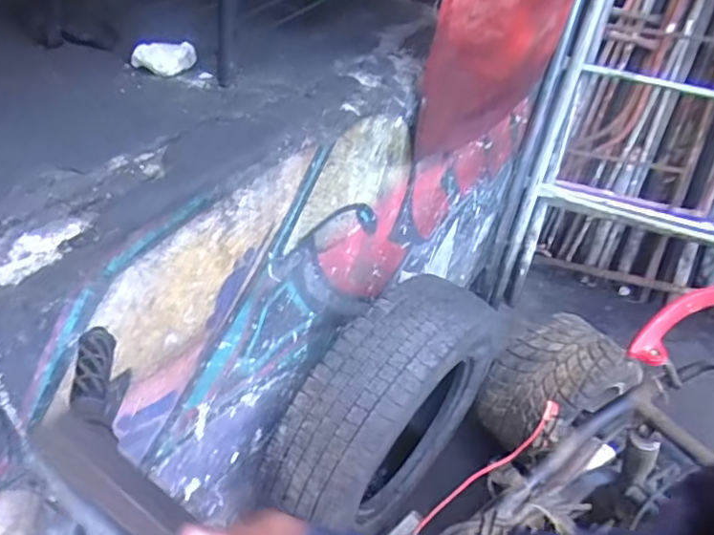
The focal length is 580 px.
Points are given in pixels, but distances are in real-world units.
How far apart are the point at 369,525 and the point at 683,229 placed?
164.3 centimetres

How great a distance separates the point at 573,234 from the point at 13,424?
2.318m

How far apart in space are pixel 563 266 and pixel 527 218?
0.330 meters

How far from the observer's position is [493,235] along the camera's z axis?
225.3 centimetres

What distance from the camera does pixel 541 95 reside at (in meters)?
2.090

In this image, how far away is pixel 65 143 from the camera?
2.620 ft

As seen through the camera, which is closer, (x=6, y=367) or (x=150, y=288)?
(x=6, y=367)

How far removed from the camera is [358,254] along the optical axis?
1274 millimetres

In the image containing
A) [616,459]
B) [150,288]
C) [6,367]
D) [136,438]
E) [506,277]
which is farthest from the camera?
[506,277]

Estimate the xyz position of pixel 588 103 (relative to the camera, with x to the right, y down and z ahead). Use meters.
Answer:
(0.957, -0.678, 2.410)

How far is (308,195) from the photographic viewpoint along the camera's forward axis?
974 millimetres

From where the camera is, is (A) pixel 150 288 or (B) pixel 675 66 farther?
(B) pixel 675 66

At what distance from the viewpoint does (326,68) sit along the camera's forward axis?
1088 millimetres

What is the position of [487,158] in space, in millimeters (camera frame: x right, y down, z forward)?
(434, -363, 1928)

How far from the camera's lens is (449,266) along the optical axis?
2087mm

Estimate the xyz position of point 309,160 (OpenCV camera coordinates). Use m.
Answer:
(-0.077, -0.171, 0.930)

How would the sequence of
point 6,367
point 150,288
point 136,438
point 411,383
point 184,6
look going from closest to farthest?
point 6,367 → point 150,288 → point 136,438 → point 184,6 → point 411,383

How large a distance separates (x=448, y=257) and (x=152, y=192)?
1434 mm

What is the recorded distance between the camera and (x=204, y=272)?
0.816 m

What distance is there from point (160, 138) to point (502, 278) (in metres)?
1.826

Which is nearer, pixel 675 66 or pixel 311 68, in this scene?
pixel 311 68

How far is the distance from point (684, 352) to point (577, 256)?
22.93 inches

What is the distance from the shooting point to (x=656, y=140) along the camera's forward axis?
8.110 ft
